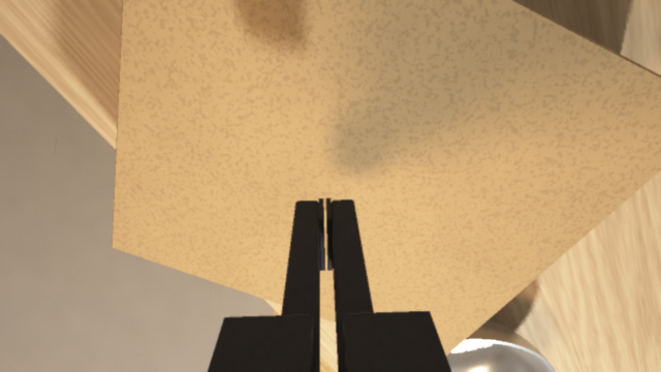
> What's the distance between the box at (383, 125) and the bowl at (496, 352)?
approximately 30.5 centimetres
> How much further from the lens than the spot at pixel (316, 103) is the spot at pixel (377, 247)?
approximately 4.2 centimetres
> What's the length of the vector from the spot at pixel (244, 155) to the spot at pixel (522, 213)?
approximately 14.2 centimetres
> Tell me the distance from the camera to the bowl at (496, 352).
approximately 33.2 centimetres
